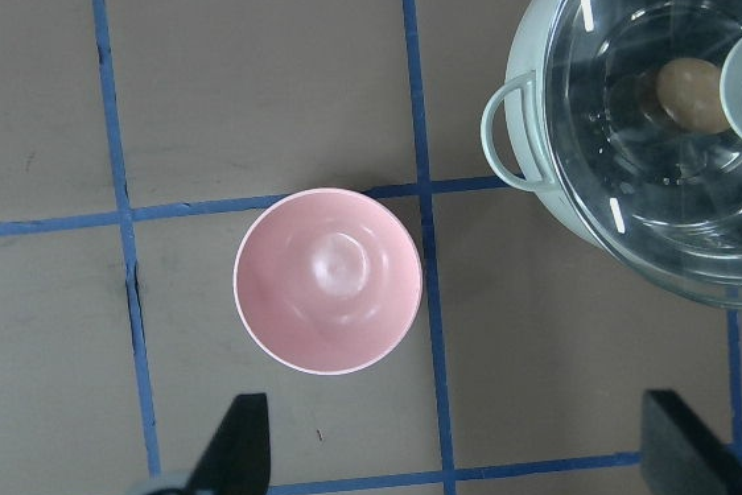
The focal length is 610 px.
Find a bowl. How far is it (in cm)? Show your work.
Position in the image: (328, 280)
Edge pixels: (234, 281), (421, 281)
Size in the image = 421 − 234 = 187 px
Physical size ≈ 13.3 cm
Depth = focal length × physical size ÷ size in the image = 610 × 13.3 ÷ 187 = 43.4 cm
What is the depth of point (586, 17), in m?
0.368
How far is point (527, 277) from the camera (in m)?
0.487
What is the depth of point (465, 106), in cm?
47.8
